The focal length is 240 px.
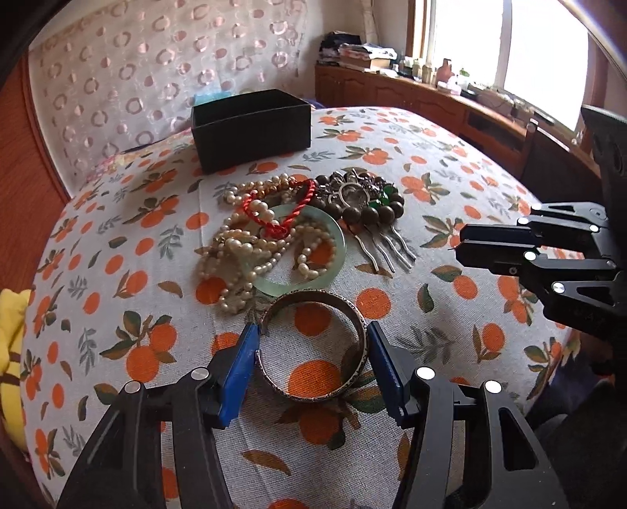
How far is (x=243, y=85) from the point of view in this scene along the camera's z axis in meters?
1.562

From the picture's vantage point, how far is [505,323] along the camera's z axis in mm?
128

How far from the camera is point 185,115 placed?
150.6 cm

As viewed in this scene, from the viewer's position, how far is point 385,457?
0.086 meters

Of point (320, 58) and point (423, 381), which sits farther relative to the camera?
point (320, 58)

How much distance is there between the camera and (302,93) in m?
1.845

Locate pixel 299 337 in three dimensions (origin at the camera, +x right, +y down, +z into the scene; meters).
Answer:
(-0.007, 0.039, 0.127)

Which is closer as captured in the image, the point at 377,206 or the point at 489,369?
the point at 489,369

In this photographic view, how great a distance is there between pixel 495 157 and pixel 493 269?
126.6cm

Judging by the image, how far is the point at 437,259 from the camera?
162 millimetres

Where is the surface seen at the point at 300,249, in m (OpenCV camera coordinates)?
(-0.009, -0.012, 0.166)

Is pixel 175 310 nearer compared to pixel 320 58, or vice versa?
pixel 175 310

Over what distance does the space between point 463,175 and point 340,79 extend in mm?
1935

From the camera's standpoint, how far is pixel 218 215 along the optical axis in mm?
189

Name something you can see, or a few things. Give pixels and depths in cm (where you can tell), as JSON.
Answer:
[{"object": "red cord", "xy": [282, 212]}, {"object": "silver cuff bracelet", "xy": [314, 349]}, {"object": "green jade bangle", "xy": [310, 255]}, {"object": "yellow cloth", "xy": [12, 345]}, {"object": "wooden cabinet", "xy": [431, 102], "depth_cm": 104.0}, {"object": "metal hair comb", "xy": [393, 248], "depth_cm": 16.7}]

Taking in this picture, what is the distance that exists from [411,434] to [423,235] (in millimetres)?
143

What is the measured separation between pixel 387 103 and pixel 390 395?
5.802 ft

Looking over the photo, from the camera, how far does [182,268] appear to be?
0.509ft
